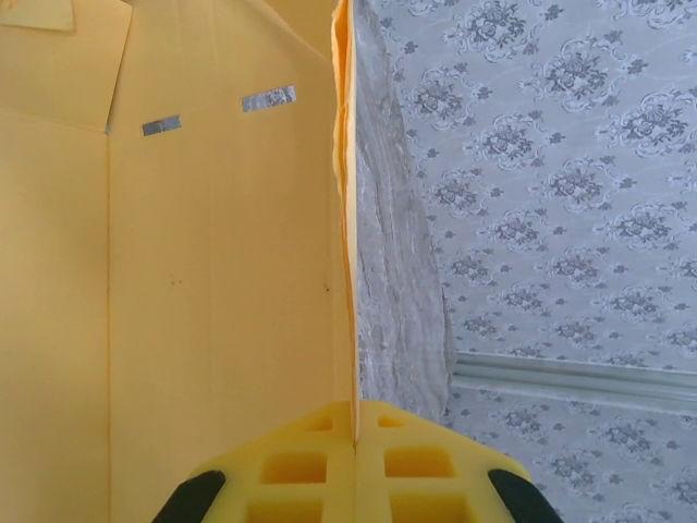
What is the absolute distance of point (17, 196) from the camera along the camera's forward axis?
0.132 metres

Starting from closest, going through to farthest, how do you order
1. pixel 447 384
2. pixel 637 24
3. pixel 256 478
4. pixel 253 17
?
pixel 256 478
pixel 253 17
pixel 637 24
pixel 447 384

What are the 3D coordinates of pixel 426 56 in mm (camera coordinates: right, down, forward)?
(76, -205, 422)

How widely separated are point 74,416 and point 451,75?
1.375 ft

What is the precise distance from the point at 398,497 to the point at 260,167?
105 millimetres

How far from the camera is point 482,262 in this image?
1.846 ft

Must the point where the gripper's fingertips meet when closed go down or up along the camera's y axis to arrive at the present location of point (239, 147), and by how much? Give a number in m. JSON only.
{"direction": "up", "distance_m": 0.072}

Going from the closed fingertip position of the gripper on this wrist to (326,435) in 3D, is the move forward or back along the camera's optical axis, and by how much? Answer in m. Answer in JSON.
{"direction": "back", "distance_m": 0.018}

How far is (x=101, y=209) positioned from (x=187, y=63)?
0.198 ft

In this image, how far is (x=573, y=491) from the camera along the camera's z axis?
1.718ft

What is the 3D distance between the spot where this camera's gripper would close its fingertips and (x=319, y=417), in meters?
0.013

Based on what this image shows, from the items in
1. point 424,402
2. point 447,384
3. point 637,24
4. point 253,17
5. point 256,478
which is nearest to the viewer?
point 256,478

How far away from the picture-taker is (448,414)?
65.8 cm

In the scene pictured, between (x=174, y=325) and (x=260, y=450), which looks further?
(x=174, y=325)

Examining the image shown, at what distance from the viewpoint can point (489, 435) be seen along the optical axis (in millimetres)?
612

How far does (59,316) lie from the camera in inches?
5.54

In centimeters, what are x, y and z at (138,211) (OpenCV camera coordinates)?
(-7.5, -1.8, 15.0)

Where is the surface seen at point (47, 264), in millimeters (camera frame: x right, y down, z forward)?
(-99, 1, 138)

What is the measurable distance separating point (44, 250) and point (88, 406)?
56 millimetres

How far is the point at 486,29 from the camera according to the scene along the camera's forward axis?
39.0 cm

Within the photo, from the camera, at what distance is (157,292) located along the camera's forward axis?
14.8cm

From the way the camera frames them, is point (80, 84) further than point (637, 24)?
No

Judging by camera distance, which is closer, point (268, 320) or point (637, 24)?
point (268, 320)

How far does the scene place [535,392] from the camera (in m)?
0.639

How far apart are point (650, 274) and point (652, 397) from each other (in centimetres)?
19.7

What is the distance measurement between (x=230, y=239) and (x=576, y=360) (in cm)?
62.6

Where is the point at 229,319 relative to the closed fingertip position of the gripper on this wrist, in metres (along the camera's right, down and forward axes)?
(-0.041, -0.016, 0.046)
